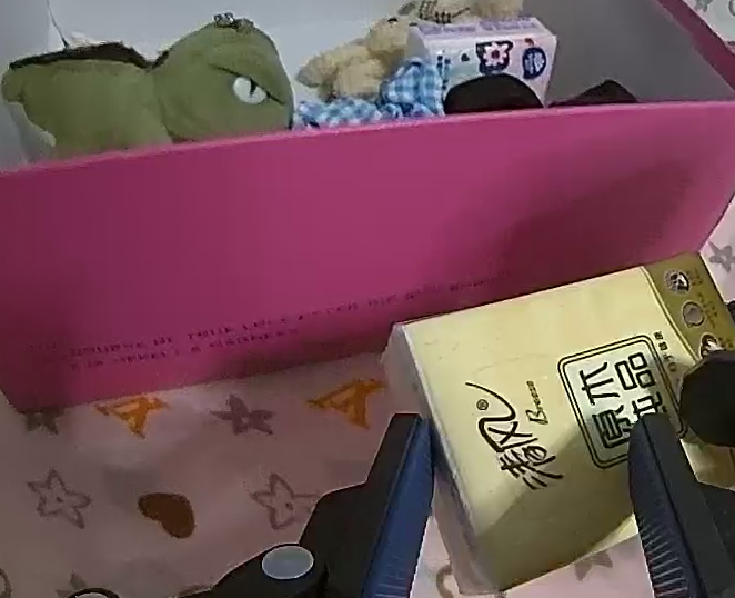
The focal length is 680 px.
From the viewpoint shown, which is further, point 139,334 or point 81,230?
point 139,334

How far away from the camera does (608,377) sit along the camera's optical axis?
0.127m

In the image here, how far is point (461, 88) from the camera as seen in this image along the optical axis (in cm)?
27.4

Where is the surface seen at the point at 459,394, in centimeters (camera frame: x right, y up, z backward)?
(1.6, -1.7, -12.3)

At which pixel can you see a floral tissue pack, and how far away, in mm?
[492, 49], 309 mm

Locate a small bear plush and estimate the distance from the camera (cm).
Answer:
(364, 55), 34.7 cm

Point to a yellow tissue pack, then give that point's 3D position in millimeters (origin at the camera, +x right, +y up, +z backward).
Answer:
(531,421), at (30, -23, -122)

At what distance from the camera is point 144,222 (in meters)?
0.179

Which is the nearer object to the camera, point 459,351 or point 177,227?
point 459,351

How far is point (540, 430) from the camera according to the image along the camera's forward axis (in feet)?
0.399

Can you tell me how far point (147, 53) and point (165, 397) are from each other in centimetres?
22.9

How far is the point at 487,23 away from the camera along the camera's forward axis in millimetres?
320

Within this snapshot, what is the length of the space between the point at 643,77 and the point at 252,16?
0.233 m

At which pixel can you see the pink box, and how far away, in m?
(331, 255), 0.211 m

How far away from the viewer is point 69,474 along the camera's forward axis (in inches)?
8.50

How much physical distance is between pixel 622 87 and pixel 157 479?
25.1 centimetres

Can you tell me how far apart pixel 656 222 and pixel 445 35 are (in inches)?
5.37

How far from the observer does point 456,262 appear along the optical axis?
0.756 ft

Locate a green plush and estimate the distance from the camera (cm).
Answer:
[164, 99], 26.7 cm

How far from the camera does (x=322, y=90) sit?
0.355 metres

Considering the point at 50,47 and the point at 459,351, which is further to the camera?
the point at 50,47

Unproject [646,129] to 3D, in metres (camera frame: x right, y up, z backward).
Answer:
(0.089, 0.055, -0.204)
